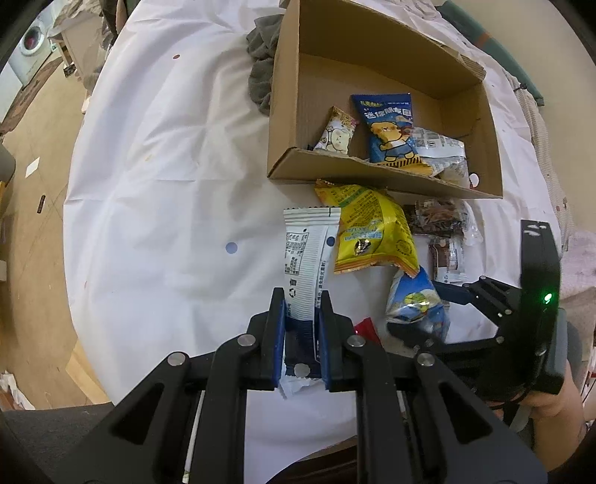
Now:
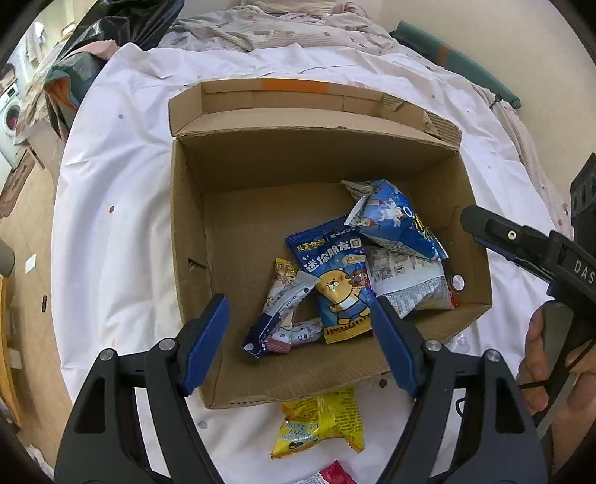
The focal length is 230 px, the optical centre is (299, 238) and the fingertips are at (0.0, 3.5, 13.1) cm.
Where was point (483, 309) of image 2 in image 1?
[494, 196]
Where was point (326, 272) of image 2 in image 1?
[381, 122]
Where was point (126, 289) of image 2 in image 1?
[180, 111]
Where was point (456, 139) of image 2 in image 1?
[482, 75]
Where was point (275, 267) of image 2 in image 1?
[335, 112]
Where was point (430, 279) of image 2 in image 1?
[456, 155]
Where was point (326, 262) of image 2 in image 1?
[381, 116]
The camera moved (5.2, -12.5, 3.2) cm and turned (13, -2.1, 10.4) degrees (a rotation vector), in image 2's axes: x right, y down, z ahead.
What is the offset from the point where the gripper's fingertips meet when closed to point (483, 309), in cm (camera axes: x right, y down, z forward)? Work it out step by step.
Match in image 1: (494, 196)
Lens distortion: too large to triangulate
Depth ≈ 17.4 cm
Right of the camera ≈ 19.2 cm
Down from the camera ≈ 7.4 cm
Offset = (right, down, depth) - fingertips = (19.2, 7.4, 17.4) - (0.0, 3.5, 13.1) = (19.2, 3.9, 4.3) cm
Would the fingertips close on that exact spot? no
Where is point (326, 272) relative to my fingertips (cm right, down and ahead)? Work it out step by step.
Match in image 1: (381, 122)
Lens distortion: too large to triangulate
Depth ≈ 21.3 cm
Right of the camera = (x - centre x) * depth / focal length = (326 - 299) * 21.3 / 230 = 2.5 cm
Down from the camera = (y - centre y) * depth / focal length = (272 - 238) * 21.3 / 230 = 3.1 cm
Offset = (right, down, depth) - fingertips = (2.5, 3.1, 21.3) - (0.0, 3.5, 13.1) = (2.5, -0.4, 8.2) cm
Would the fingertips close on that exact spot? no
